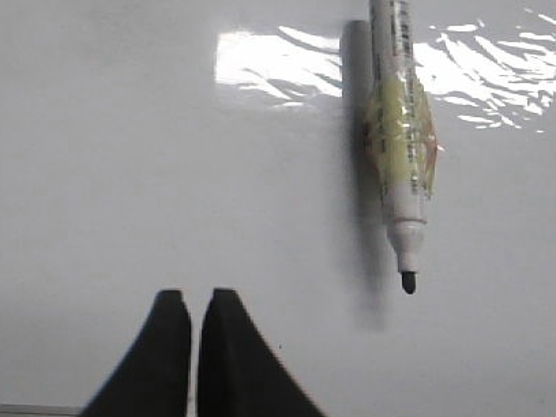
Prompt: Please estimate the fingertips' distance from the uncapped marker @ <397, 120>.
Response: The straight-line distance between the gripper tips and the uncapped marker @ <397, 120> is 16.9 centimeters.

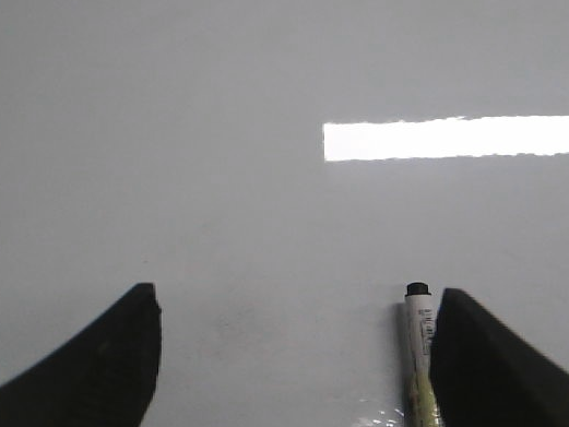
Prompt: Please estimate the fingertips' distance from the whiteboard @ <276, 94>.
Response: The straight-line distance between the gripper tips and the whiteboard @ <276, 94> is 29.3 centimeters.

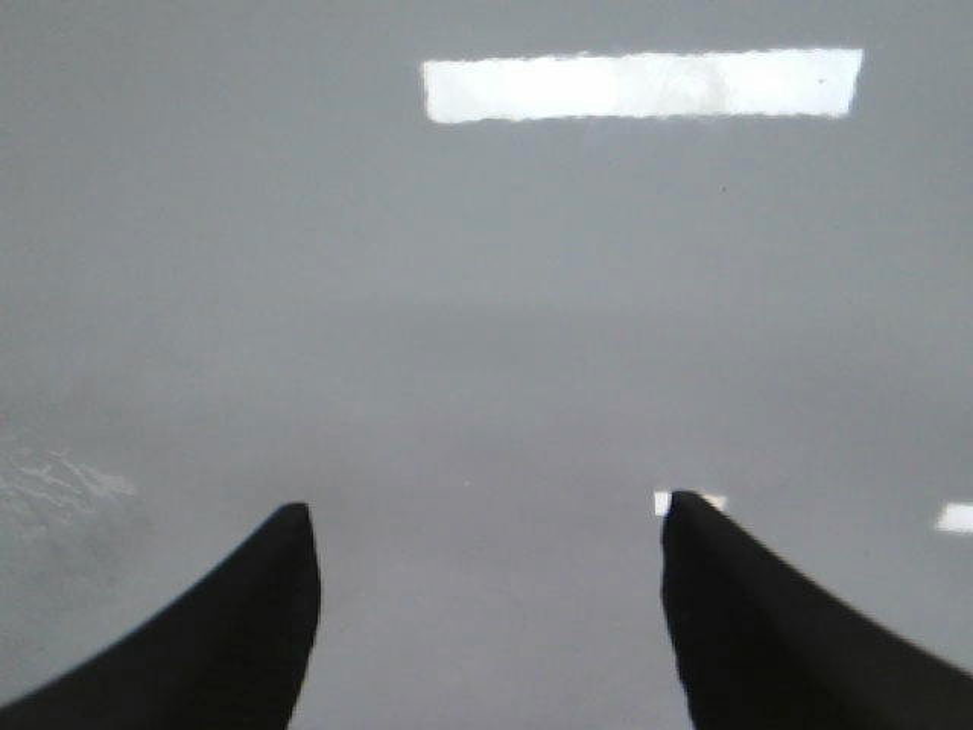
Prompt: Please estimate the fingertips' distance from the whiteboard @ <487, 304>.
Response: The straight-line distance between the gripper tips and the whiteboard @ <487, 304> is 19.9 centimeters.

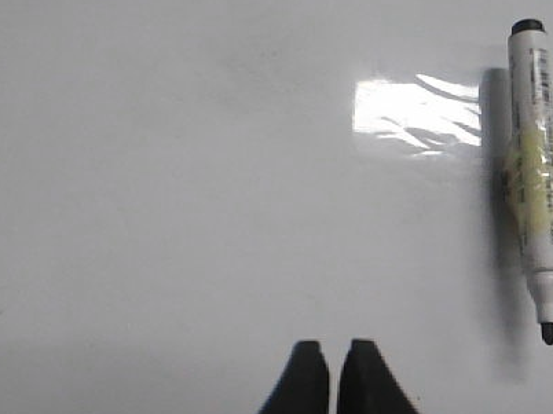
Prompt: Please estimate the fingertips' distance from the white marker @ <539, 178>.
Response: The straight-line distance between the gripper tips and the white marker @ <539, 178> is 16.7 centimeters.

